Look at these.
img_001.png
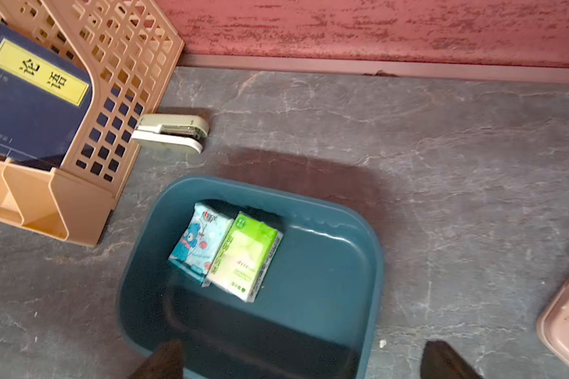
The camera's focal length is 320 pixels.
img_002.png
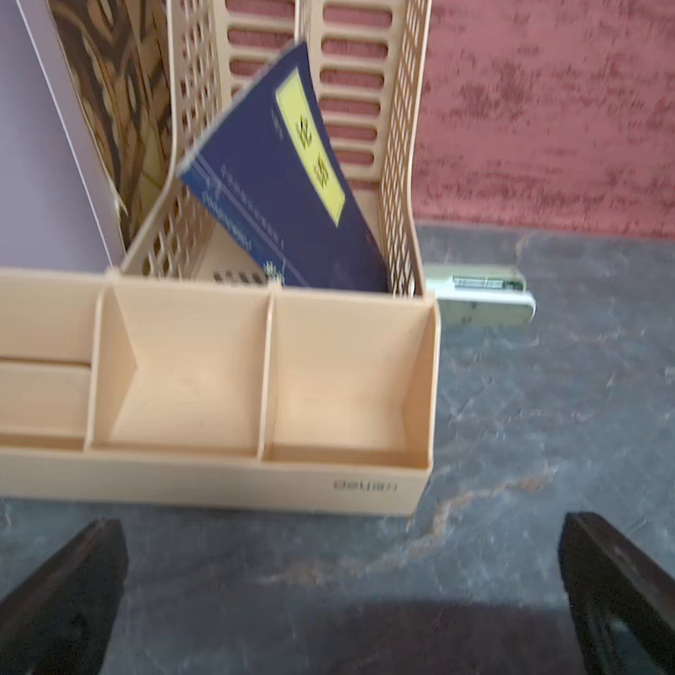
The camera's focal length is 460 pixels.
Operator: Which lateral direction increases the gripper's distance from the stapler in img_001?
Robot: right
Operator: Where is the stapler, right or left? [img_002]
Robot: right
